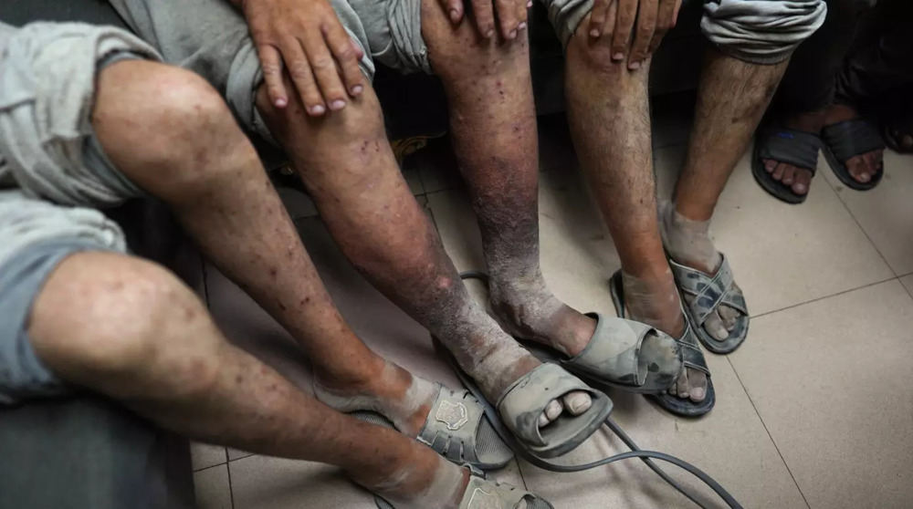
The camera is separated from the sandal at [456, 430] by 1.044 m.
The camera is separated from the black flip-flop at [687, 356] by 1.137 m.
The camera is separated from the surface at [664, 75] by 1.226 m.
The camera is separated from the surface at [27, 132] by 0.719 m.
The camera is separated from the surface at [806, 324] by 1.227 m.
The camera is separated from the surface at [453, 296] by 0.994 m.
